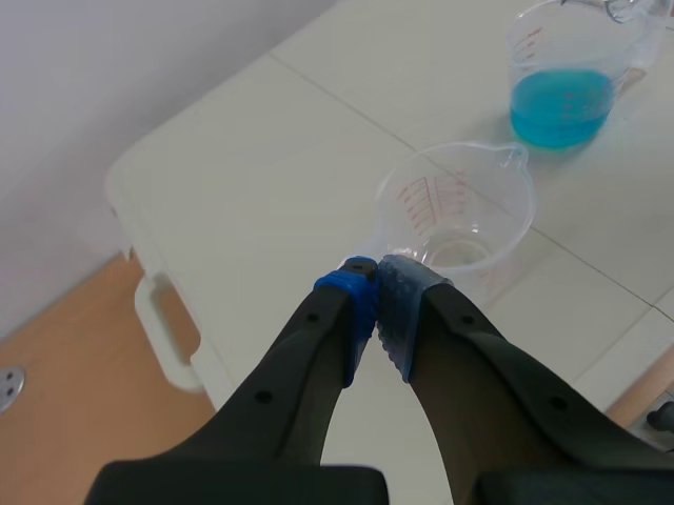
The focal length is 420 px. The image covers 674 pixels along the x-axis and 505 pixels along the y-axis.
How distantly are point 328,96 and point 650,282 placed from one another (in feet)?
1.198

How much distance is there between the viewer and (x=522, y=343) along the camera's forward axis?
0.912ft

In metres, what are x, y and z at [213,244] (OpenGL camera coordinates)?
(-0.124, 0.015, -0.401)

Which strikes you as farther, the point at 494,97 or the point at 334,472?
the point at 494,97

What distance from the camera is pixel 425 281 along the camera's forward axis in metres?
0.093

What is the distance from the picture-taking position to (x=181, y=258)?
1.314ft

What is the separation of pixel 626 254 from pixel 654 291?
0.032 meters

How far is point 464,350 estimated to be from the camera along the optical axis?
71 mm

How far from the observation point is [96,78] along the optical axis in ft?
1.934

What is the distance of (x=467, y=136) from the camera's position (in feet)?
1.282

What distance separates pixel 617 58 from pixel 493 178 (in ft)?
0.576

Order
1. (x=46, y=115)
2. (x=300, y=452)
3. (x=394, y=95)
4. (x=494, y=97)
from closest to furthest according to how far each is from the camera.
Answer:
(x=300, y=452) < (x=494, y=97) < (x=394, y=95) < (x=46, y=115)

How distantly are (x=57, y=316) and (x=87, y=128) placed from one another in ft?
1.123

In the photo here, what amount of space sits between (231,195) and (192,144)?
0.115m

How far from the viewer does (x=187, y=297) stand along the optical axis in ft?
1.219

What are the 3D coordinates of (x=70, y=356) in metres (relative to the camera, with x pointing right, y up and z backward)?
(-0.447, -0.158, -0.676)

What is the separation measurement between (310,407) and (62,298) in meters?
0.853

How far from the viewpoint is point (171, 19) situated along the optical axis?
603 mm

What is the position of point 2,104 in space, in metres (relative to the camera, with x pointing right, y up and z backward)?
(-0.448, 0.207, -0.543)

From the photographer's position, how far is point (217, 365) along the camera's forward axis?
327 mm

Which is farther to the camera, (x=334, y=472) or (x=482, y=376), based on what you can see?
(x=482, y=376)

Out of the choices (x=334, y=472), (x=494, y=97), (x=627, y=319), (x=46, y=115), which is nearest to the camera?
(x=334, y=472)
